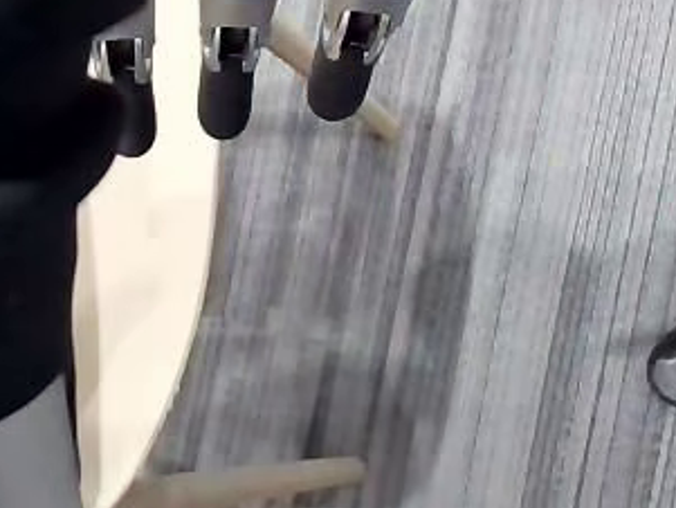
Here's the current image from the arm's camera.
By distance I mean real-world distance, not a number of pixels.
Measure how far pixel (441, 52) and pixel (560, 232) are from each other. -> They're about 214 mm apart.
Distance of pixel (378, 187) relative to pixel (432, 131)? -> About 77 mm, straight-line.
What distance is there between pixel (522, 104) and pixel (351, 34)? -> Around 555 mm, point to point.
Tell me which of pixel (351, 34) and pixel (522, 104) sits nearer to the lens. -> That would be pixel (351, 34).
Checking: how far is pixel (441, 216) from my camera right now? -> Roughly 697 mm.
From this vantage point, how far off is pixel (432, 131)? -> It's 709 mm away.
